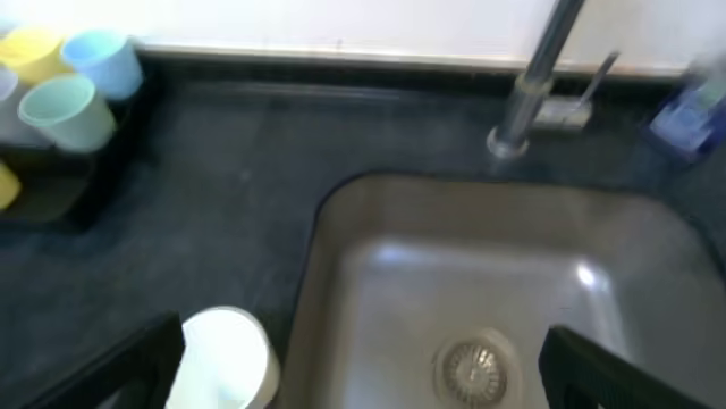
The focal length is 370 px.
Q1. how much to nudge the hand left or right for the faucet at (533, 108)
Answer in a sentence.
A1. My estimate is 0.180 m to the right.

